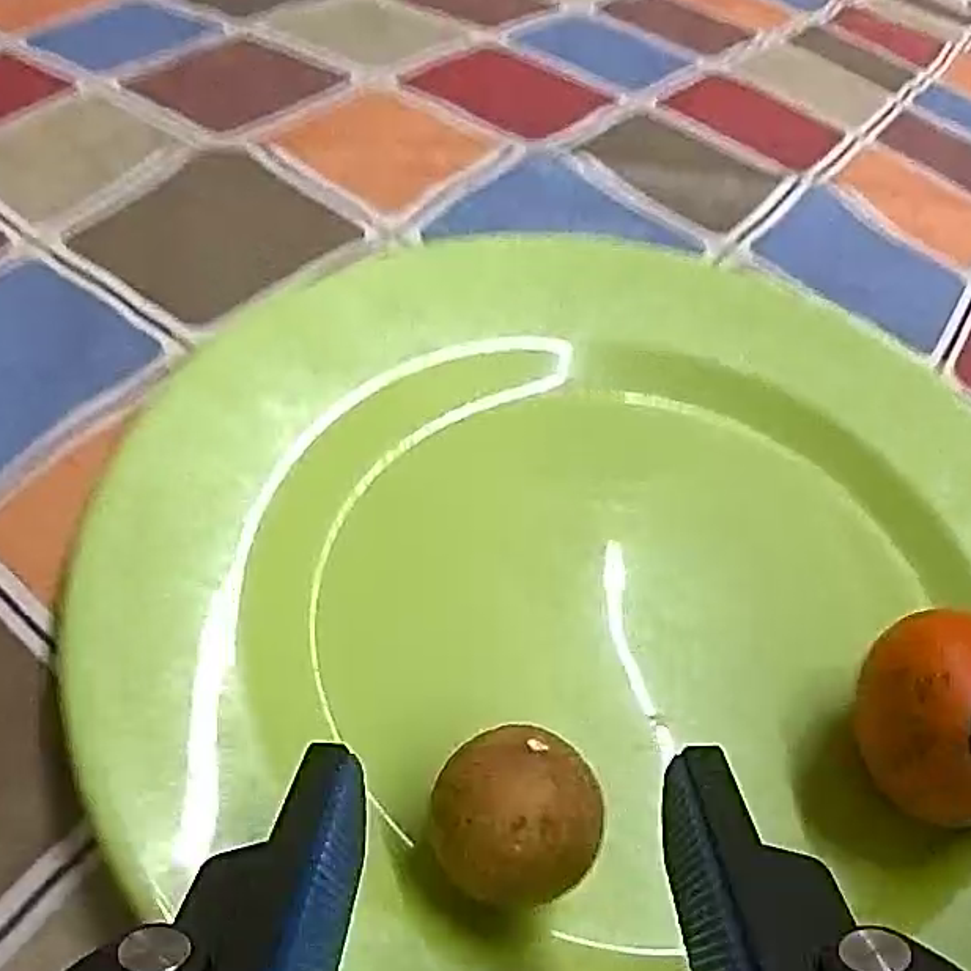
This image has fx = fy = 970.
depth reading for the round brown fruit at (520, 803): 14 cm
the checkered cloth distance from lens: 26 cm
